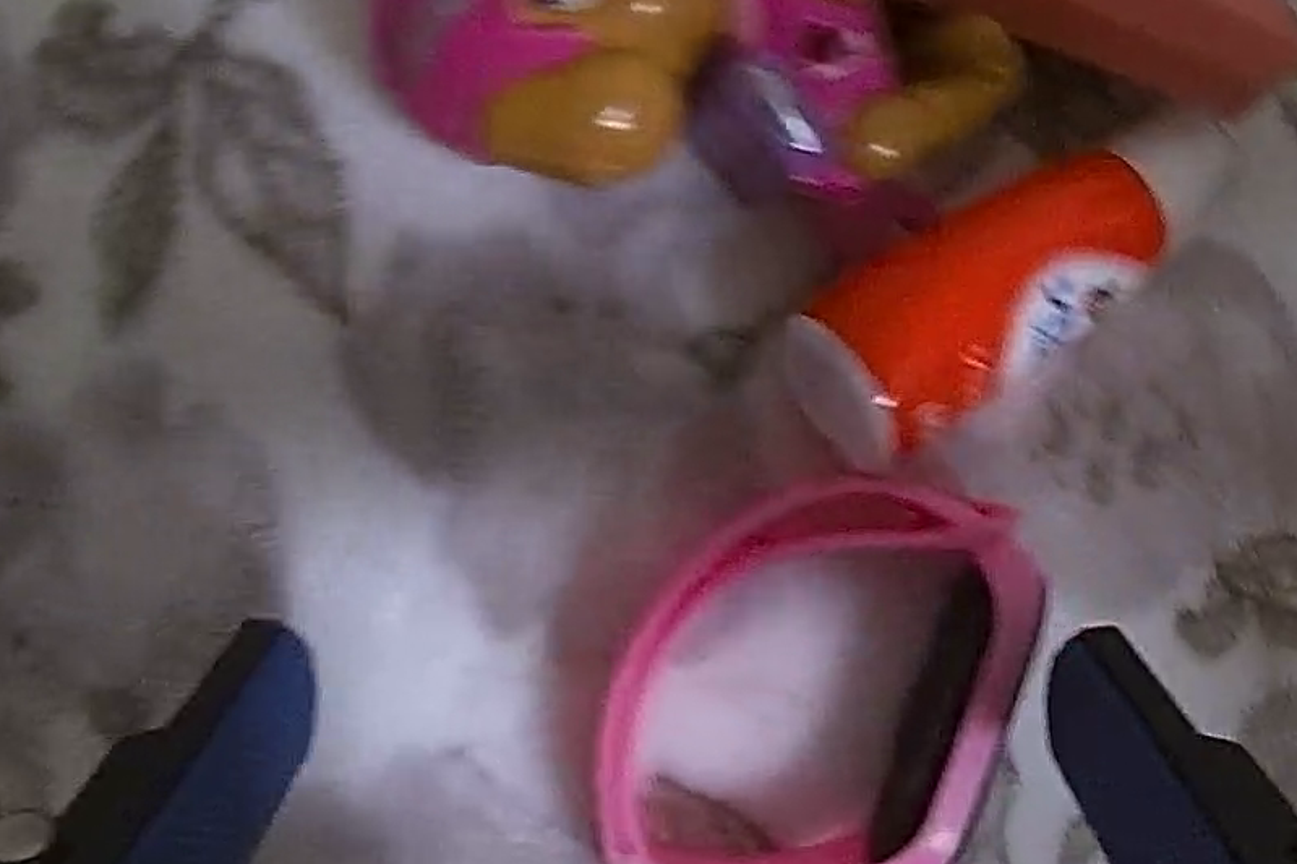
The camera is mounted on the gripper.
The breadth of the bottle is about 2 cm.
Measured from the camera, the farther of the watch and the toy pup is the watch.
